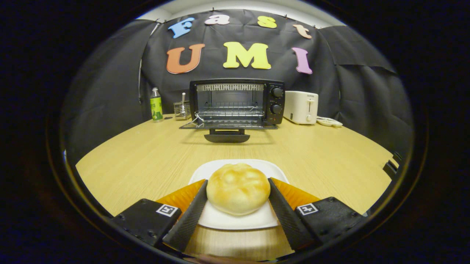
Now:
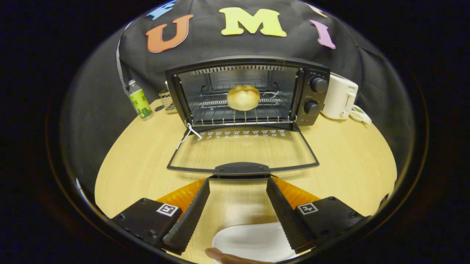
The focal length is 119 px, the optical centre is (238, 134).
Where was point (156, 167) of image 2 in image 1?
[164, 139]
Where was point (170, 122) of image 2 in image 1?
[178, 123]
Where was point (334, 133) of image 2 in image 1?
[301, 129]
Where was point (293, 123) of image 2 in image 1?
[265, 122]
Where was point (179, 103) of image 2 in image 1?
[192, 104]
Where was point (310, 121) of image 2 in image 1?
[278, 120]
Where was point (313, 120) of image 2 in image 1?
[280, 119]
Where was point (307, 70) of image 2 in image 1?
[268, 84]
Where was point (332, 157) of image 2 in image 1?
[297, 138]
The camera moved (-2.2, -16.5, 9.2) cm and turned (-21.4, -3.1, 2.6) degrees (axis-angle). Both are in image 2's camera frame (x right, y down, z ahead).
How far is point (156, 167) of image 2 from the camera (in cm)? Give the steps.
Same point in image 1: (164, 139)
Lens distortion: too large to triangulate
Depth by eye: about 19.8 cm
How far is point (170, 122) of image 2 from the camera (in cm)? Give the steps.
Same point in image 1: (178, 123)
Lens distortion: too large to triangulate
Depth by eye: about 32.9 cm
